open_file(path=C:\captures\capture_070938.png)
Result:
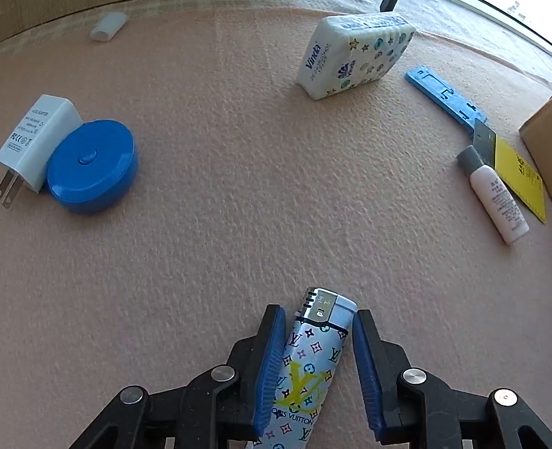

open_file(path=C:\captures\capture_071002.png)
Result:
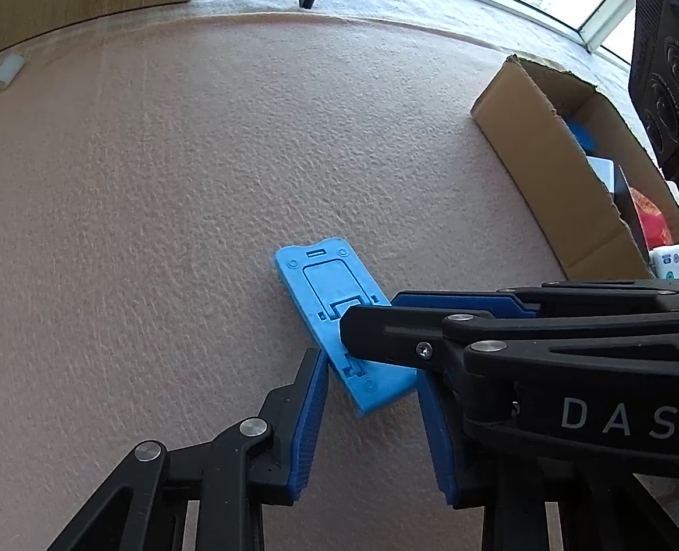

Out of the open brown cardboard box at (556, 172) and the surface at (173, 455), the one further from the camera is the open brown cardboard box at (556, 172).
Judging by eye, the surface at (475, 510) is 13.5 cm from the camera.
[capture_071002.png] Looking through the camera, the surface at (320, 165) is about 19.2 cm away.
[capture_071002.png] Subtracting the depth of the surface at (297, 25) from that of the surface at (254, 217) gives -8.4 cm.
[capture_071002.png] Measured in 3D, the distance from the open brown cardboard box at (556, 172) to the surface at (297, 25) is 23.9 cm.
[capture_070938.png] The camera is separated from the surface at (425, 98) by 20.8 cm.
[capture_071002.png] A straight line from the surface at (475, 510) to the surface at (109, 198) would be 23.2 cm long.
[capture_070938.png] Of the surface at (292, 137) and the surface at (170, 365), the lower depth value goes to the surface at (170, 365).
